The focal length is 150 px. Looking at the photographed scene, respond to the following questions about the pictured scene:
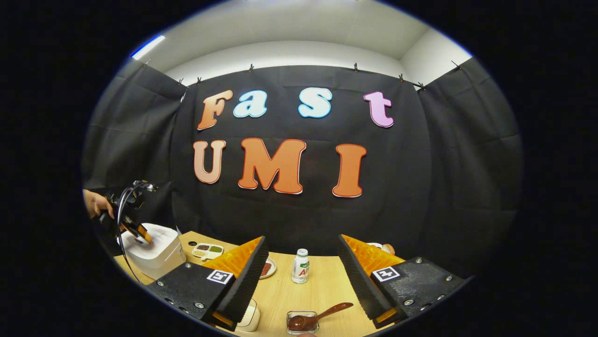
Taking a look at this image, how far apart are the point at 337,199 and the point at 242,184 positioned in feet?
1.705

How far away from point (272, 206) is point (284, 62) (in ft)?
3.890

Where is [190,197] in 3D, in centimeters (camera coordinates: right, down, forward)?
(-79.3, 21.3, 86.2)

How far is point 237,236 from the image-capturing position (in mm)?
808

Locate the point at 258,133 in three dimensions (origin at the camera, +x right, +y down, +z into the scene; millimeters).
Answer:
(-229, -242, 789)

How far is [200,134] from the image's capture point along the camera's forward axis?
2.753 ft

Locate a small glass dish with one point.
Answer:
(291, 323)

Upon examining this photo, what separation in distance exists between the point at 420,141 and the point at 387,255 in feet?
3.284

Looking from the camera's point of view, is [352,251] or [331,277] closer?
[352,251]

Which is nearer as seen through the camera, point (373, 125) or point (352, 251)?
point (352, 251)

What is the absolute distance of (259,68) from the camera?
32.65 inches

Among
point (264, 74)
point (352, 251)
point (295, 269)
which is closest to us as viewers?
point (352, 251)

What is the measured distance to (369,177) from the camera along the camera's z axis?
0.740 m

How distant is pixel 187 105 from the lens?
33.50 inches

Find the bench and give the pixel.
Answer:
(322,290)

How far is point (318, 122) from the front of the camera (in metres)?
0.770

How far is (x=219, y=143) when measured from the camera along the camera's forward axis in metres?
0.810

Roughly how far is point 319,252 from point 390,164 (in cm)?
69.7

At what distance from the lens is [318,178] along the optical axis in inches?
29.82
